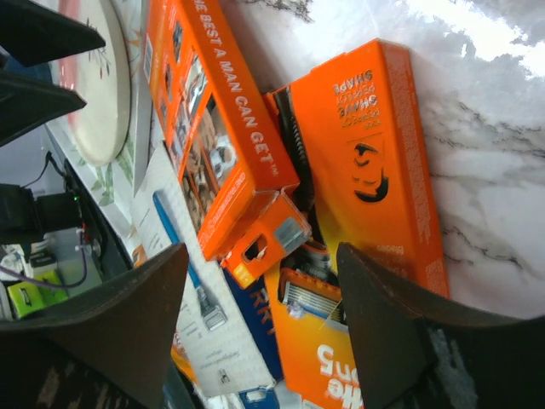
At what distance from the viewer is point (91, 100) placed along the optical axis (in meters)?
0.405

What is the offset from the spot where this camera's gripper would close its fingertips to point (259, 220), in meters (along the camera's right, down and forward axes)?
(-0.002, -0.013, 0.020)

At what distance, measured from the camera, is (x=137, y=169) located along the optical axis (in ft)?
1.204

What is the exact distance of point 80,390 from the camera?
67 millimetres

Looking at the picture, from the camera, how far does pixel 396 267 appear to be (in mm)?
140

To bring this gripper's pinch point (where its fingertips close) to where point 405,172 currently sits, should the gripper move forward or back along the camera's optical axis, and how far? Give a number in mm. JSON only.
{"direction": "back", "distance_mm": 18}

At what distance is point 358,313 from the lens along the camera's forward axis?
107mm

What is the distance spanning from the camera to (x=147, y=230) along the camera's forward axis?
299mm

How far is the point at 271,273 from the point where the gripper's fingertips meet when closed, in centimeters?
5.6

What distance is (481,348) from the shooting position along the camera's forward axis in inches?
1.86

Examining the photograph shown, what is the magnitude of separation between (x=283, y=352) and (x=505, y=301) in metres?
0.125

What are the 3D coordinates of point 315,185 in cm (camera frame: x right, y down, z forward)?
(2.0, -1.0, 16.4)

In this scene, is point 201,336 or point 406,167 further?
point 201,336

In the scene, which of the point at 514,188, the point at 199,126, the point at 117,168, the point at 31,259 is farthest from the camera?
the point at 31,259

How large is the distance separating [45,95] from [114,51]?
0.494ft

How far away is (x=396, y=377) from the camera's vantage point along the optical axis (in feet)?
0.244

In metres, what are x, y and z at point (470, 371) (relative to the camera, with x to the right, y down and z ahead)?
(0.031, 0.026, 0.052)

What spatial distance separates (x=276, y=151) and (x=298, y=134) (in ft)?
0.054

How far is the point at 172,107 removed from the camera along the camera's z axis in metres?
0.219

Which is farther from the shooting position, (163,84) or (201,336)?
(201,336)

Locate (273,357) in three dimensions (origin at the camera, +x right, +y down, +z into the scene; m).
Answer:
(-0.001, 0.097, 0.214)

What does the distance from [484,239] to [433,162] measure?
3.8cm

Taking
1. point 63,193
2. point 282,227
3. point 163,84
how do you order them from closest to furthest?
point 282,227 → point 163,84 → point 63,193

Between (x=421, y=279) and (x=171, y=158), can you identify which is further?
(x=171, y=158)

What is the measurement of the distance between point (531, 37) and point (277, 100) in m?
0.104

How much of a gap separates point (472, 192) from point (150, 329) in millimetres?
131

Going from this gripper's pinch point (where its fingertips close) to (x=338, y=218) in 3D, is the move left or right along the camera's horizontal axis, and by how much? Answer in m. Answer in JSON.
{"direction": "right", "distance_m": 0.036}
